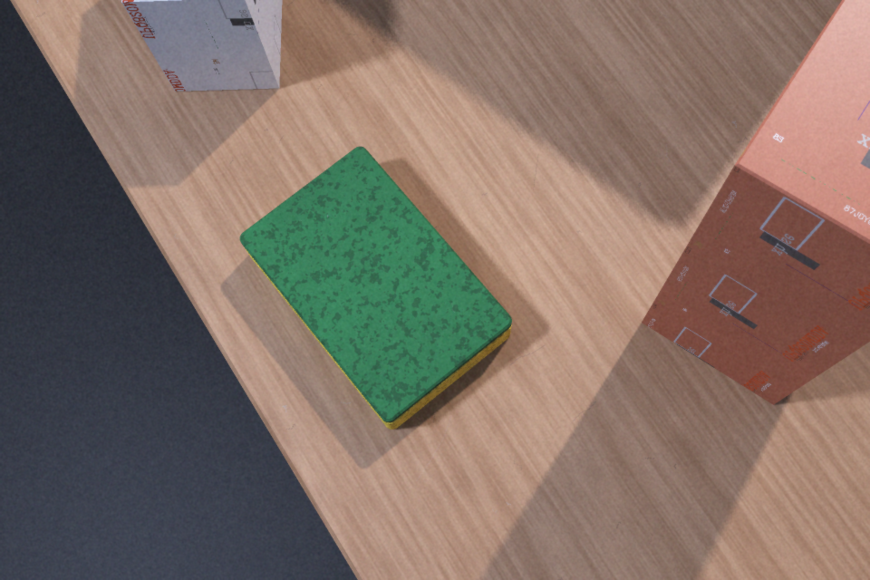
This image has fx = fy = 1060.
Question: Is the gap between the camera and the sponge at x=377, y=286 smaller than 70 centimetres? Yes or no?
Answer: Yes

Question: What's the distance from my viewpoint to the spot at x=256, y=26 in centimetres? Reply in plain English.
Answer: The spot at x=256, y=26 sits about 48.5 centimetres away.

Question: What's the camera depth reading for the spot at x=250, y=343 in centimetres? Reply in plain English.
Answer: Estimated at 50.6 centimetres.

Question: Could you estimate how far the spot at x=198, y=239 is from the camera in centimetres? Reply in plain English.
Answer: The depth is 52.2 centimetres.

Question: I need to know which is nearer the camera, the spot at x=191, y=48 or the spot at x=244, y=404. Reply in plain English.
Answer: The spot at x=191, y=48, by the look of it.

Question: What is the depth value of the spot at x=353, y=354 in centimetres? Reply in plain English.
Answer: Somewhere near 47.5 centimetres.

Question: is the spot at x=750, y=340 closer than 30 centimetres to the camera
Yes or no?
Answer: No

